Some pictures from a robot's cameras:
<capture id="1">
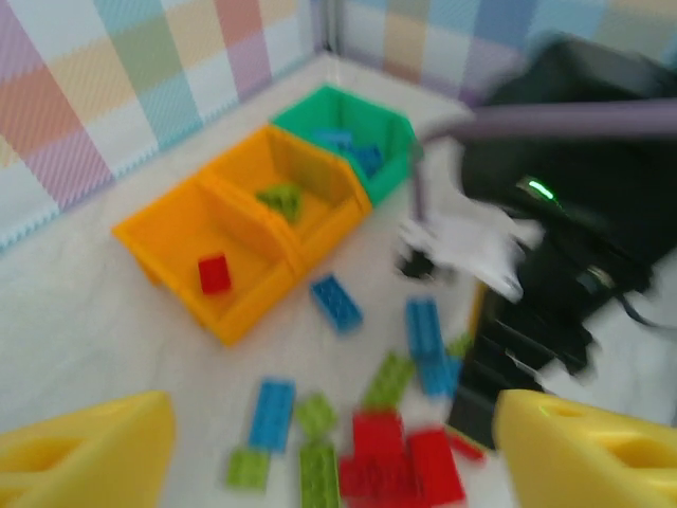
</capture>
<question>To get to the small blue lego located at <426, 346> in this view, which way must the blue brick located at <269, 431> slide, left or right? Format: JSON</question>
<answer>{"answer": "right"}</answer>
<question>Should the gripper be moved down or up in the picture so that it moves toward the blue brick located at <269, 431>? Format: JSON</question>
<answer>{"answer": "down"}</answer>
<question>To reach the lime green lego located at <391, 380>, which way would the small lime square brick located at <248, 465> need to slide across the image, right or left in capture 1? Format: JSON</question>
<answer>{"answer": "right"}</answer>
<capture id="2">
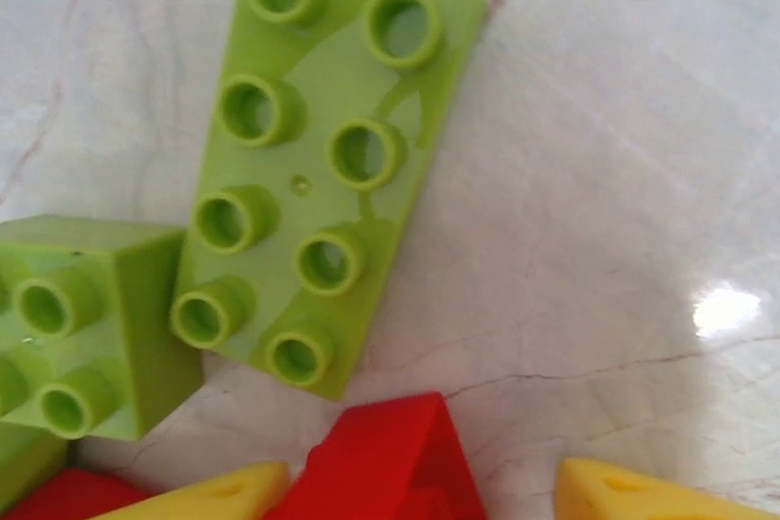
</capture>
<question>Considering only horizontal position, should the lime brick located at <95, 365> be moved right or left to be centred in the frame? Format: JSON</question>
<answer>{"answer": "right"}</answer>
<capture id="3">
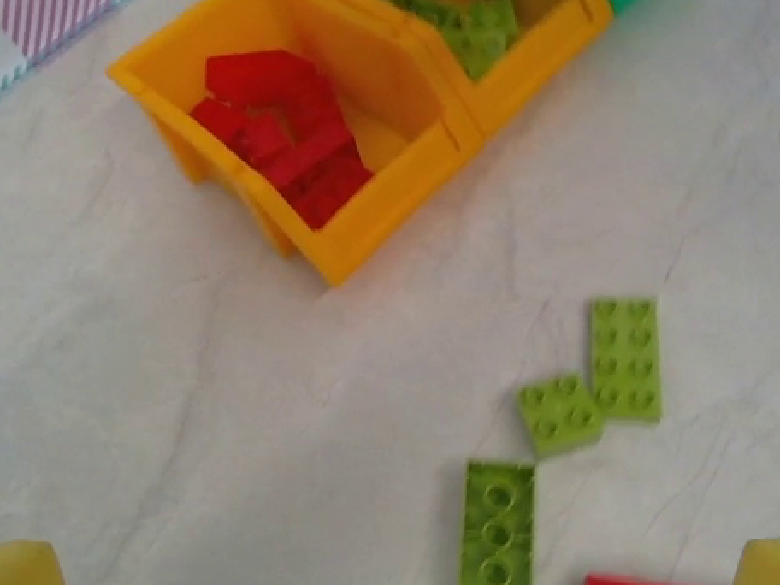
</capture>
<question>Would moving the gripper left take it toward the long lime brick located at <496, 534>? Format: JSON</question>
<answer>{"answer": false}</answer>
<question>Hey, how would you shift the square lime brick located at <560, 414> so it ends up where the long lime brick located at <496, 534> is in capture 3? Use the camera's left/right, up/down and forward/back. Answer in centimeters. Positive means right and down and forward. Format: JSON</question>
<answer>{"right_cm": -3, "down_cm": 5, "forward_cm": -2}</answer>
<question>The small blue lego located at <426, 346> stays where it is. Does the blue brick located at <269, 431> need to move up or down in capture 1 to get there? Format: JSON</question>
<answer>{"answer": "up"}</answer>
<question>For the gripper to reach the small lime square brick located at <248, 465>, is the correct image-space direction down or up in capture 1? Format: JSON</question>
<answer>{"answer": "down"}</answer>
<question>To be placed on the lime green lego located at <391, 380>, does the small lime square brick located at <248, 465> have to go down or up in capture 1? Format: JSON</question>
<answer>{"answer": "up"}</answer>
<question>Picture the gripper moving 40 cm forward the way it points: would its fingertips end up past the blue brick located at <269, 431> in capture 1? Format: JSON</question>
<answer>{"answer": true}</answer>
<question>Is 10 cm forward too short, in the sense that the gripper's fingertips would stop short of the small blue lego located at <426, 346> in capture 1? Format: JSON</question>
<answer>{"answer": true}</answer>
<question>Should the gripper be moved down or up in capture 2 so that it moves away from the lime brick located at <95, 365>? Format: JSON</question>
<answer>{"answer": "down"}</answer>
